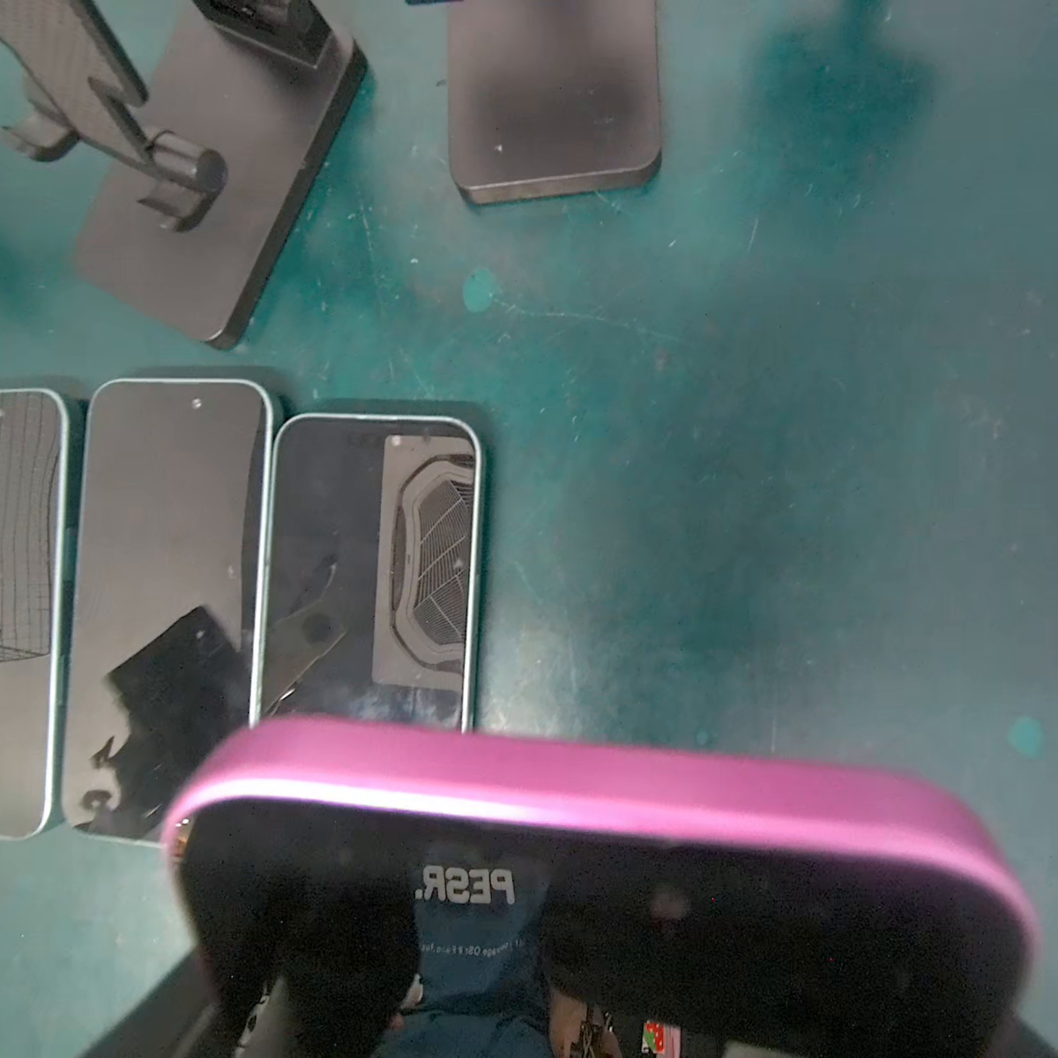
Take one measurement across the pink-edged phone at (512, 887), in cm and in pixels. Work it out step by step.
Real size ≈ 6.9 cm
Opposite edges: (169, 856), (1037, 936)
Size in the image = √((1037 - 169)² + (936 - 856)²) = 872 px
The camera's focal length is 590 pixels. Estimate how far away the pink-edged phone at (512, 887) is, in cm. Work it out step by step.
Depth = focal length × real size / size in the image = 590 × 6.9 / 872 = 4.7 cm
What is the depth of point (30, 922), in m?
0.21
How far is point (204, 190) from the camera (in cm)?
17.8
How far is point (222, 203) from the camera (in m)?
0.21
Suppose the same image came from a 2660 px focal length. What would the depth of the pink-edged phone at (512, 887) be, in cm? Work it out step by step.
Depth = focal length × real size / size in the image = 2660 × 6.9 / 872 = 21.0 cm
